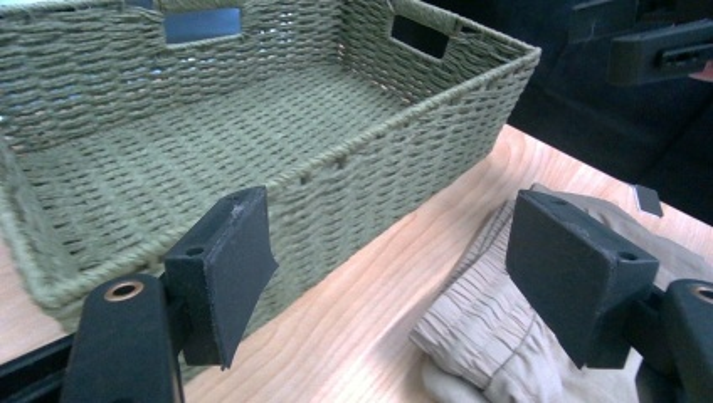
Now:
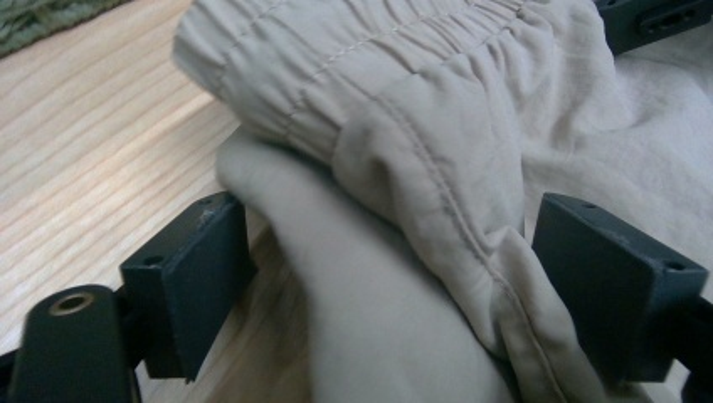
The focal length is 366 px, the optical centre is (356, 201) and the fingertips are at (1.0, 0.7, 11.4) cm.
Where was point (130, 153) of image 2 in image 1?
[361, 361]
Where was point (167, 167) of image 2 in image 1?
[380, 371]
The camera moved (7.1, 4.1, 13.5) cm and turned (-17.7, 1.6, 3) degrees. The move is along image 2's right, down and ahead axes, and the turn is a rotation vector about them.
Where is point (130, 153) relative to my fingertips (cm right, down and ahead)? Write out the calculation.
Same point in image 1: (361, 361)
Lens distortion: small
With the camera's turn undone = (361, 361) rotated by (17.7, -1.6, -3) degrees = (356, 239)
Shift in x = 356 - 130 = 226 px
Pixels from centre = 356 - 356 = 0 px
Depth = (focal length * move right - pixels from centre * move ahead) / shift = (366 * 7.1 - 0 * 13.5) / 226 = (2598.6 - 0) / 226 = 2598.6 / 226 = 11.5 cm
Right of the camera = (x - centre x) * depth / focal length = (130 - 356) * 11.5 / 366 = -7.1 cm
Down from the camera = (y - centre y) * depth / focal length = (153 - 201) * 11.5 / 366 = -1.5 cm
From the fingertips = (right, down, depth) - fingertips = (-7.1, -1.5, 11.5) - (1.0, 0.7, 11.4) = (-8.1, -2.2, 0.1) cm
Would closing now pinch that exact spot? no
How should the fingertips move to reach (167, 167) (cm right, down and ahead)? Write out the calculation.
Same point in image 1: (380, 371)
Lens distortion: small
With the camera's turn undone = (380, 371) rotated by (17.7, -1.6, -3) degrees = (373, 246)
Shift in x = 373 - 167 = 206 px
Pixels from centre = 373 - 356 = 17 px
Depth = (focal length * move right - pixels from centre * move ahead) / shift = (366 * 7.1 - 17 * 13.5) / 206 = (2598.6 - 229.5) / 206 = 2369.1 / 206 = 11.5 cm
Right of the camera = (x - centre x) * depth / focal length = (167 - 356) * 11.5 / 366 = -5.9 cm
Down from the camera = (y - centre y) * depth / focal length = (167 - 201) * 11.5 / 366 = -1.1 cm
From the fingertips = (right, down, depth) - fingertips = (-5.9, -1.1, 11.5) - (1.0, 0.7, 11.4) = (-6.9, -1.8, 0.1) cm
Would closing now pinch that exact spot? no
